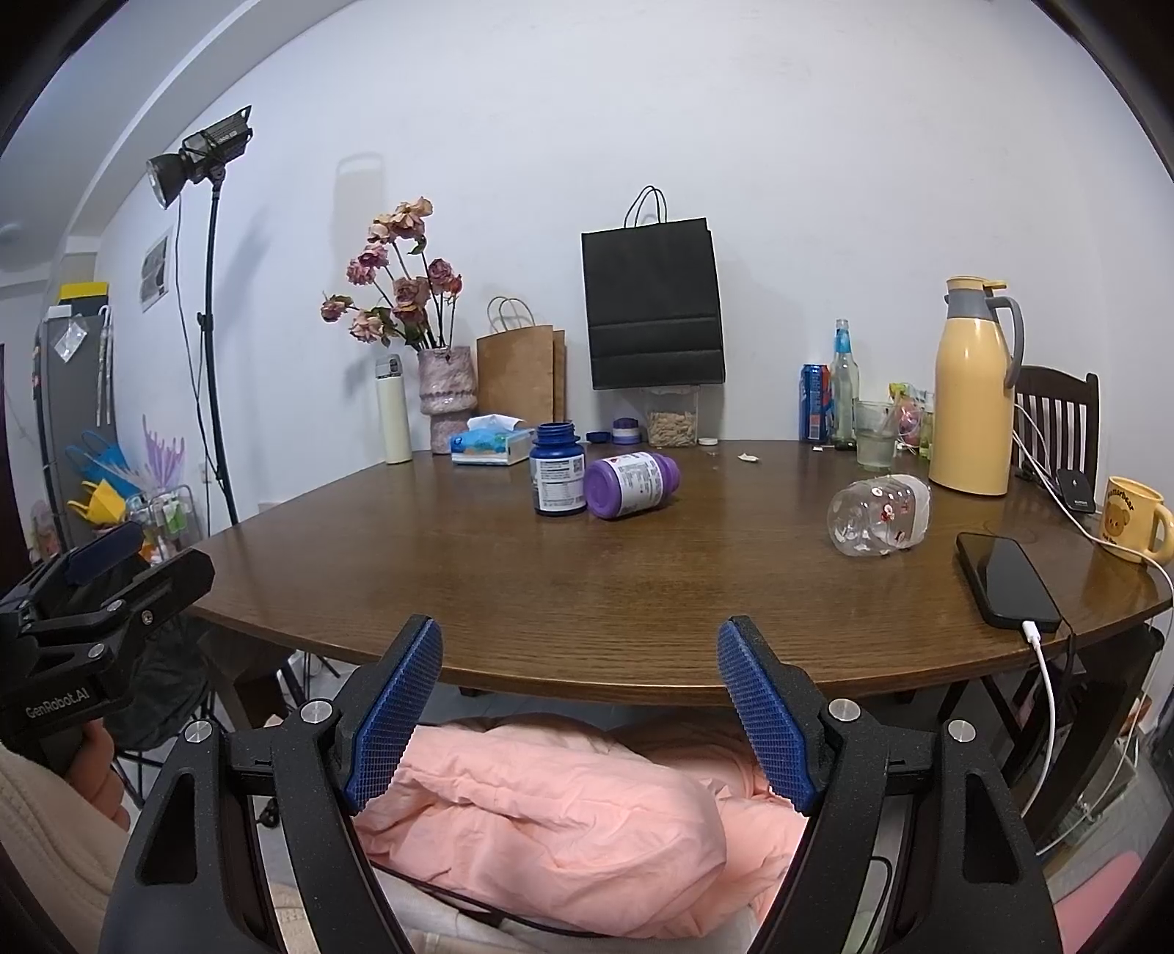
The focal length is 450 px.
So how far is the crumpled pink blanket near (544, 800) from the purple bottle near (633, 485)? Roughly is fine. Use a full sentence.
The distance from the crumpled pink blanket to the purple bottle near (633, 485) is 32cm.
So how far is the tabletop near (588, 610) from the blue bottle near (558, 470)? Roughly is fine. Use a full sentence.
The distance from the tabletop to the blue bottle near (558, 470) is 21cm.
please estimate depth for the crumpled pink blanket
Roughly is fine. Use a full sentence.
The scene depth at the crumpled pink blanket is 21cm.
